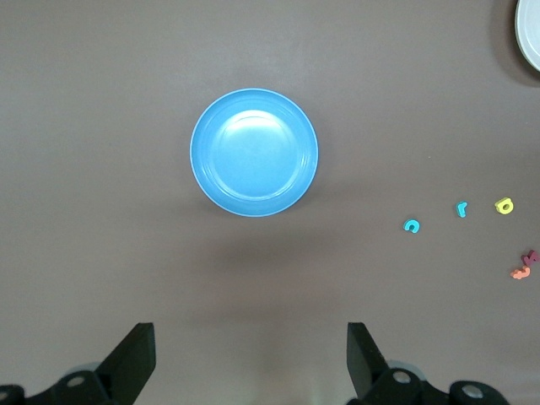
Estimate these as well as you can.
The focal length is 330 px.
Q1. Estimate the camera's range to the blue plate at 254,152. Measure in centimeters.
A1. 52.3 cm

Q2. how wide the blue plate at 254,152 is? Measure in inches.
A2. 7.7 in

